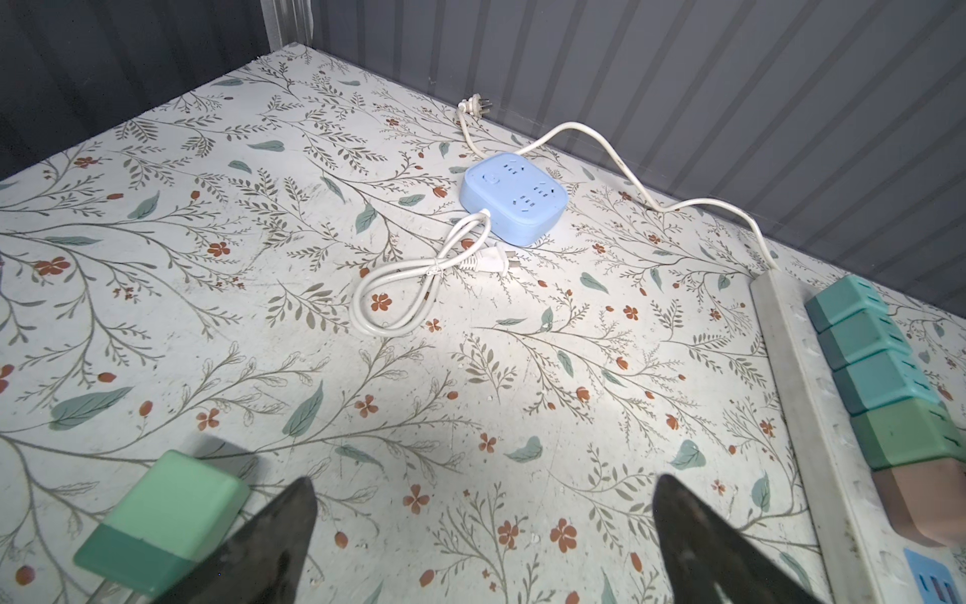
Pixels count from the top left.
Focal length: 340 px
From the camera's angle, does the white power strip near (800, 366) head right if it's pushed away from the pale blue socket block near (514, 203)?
yes
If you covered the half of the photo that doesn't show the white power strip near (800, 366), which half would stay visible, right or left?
right
